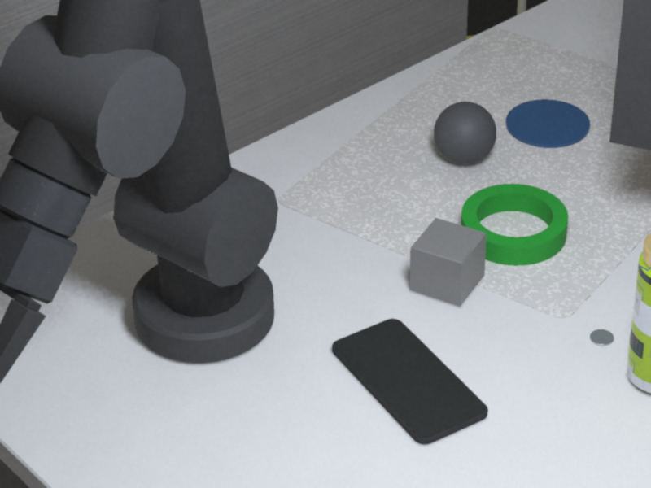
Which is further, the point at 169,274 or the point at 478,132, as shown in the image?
the point at 478,132

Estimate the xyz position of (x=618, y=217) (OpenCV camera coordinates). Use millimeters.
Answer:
(298, -27, 1703)

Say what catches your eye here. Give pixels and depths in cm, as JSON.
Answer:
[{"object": "coin", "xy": [601, 337], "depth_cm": 155.2}, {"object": "phone", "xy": [409, 381], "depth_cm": 150.0}]

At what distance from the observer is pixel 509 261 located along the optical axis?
5.382 feet

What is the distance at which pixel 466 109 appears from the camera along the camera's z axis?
5.736ft

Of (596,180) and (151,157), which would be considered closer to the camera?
(151,157)

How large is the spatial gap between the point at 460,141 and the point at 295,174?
17.9 centimetres

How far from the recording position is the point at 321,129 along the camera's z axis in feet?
6.057

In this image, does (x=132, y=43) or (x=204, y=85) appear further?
(x=204, y=85)

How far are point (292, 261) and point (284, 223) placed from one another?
0.213ft

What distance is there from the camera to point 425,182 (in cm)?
175.9

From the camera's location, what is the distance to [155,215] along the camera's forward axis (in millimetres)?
1474

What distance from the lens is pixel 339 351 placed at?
1534mm

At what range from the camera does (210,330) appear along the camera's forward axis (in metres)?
1.521

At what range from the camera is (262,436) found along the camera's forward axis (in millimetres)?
1459

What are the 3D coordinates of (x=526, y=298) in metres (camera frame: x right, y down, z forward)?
(0.193, 0.052, 1.602)

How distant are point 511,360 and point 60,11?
53.0 cm

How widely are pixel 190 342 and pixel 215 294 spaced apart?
0.163ft
